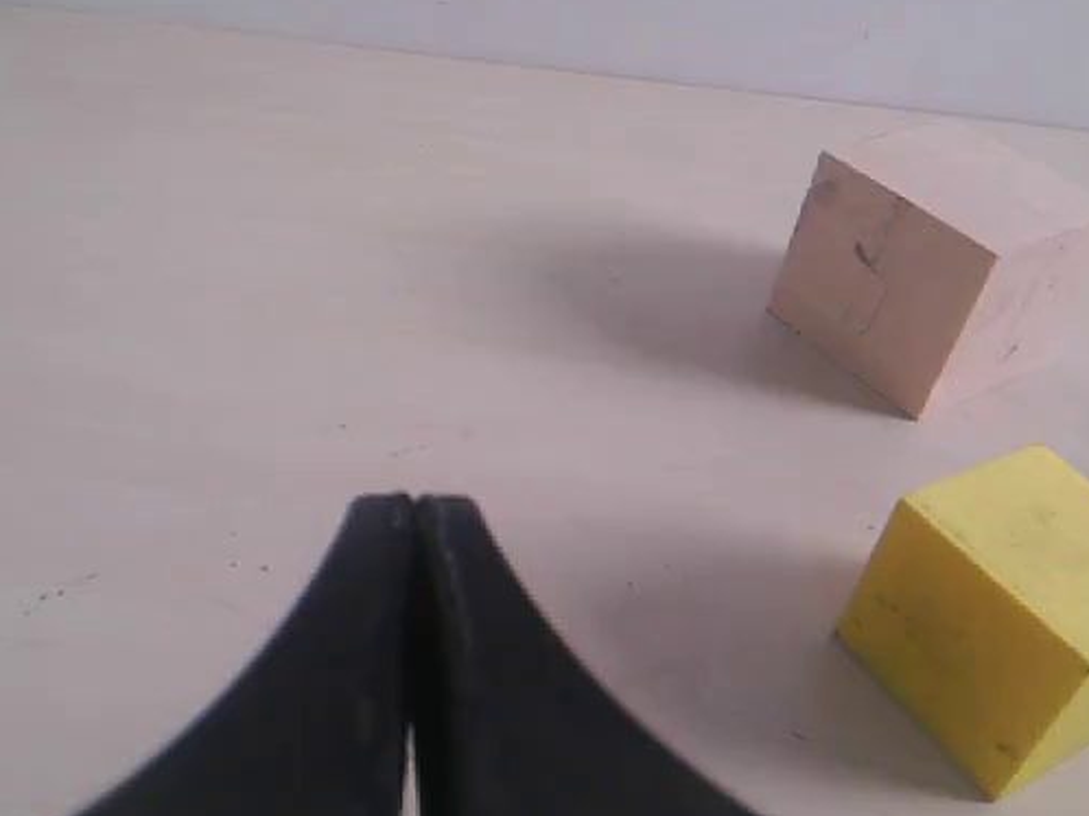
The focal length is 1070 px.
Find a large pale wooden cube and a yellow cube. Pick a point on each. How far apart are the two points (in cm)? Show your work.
Large pale wooden cube: pixel (930, 263), depth ~ 39.1 cm
Yellow cube: pixel (998, 611), depth ~ 27.2 cm
Gap in the image plane ~ 9.8 cm
Depth gap = 39.1 - 27.2 = 11.9 cm
Straight-line distance = sqrt(gap in the image plane**2 + depth gap**2) = sqrt(9.8**2 + 11.9**2) = 15.4 cm
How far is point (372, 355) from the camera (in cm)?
41.5
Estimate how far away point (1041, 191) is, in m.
0.406
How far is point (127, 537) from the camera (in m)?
0.333
